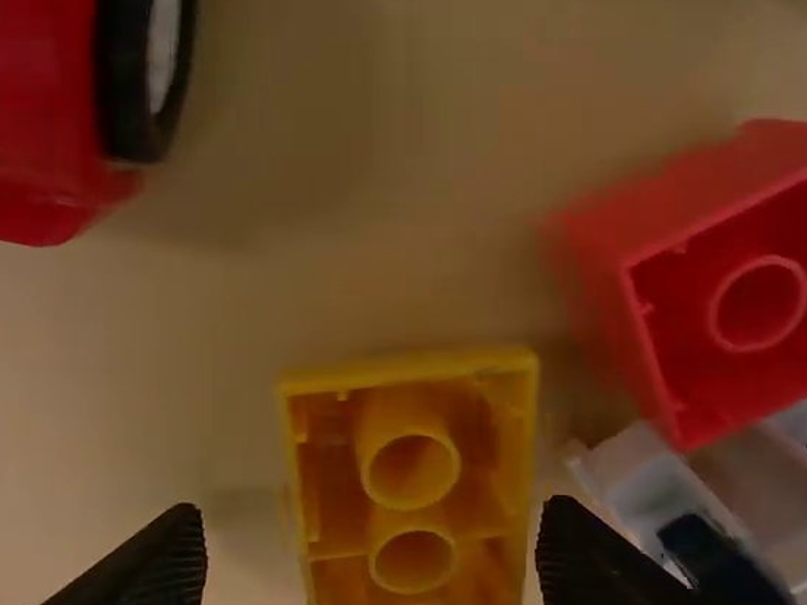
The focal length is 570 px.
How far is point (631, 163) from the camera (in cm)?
8.6
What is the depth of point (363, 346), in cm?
9.2
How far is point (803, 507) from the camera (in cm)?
7.7
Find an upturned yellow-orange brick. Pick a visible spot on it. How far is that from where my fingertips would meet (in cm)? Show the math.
Where the fingertips would meet: pixel (374, 532), depth ≈ 9.5 cm
Upturned yellow-orange brick: pixel (413, 566), depth ≈ 8.4 cm
Ahead = object depth − fingertip depth = 8.4 − 9.5 = -1.1 cm
Right of the fingertips ≈ 0.6 cm
Down from the fingertips ≈ 0.1 cm
Total distance = √(ahead² + right² + down²) = √((-1.1)² + 0.6² + 0.1²) = 1.3 cm
